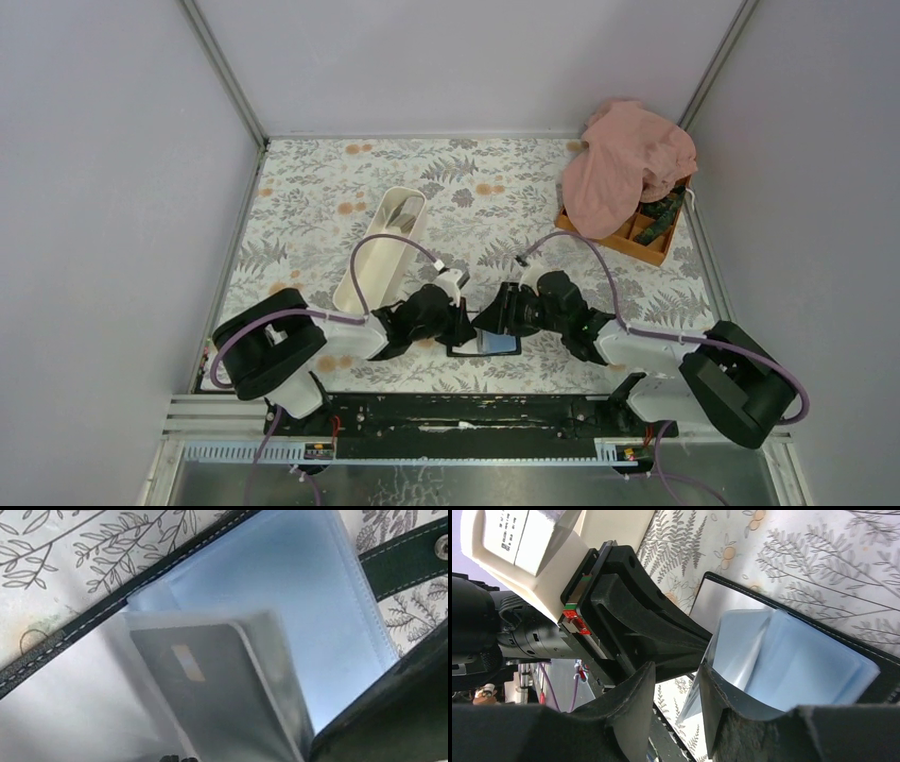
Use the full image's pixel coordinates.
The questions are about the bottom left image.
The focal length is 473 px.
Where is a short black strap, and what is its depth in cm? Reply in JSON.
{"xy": [421, 547], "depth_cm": 19.6}
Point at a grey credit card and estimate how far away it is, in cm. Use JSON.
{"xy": [206, 674], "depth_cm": 11.9}
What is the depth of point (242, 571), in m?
0.156
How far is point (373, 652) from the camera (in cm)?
17.1
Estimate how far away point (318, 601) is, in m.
0.165
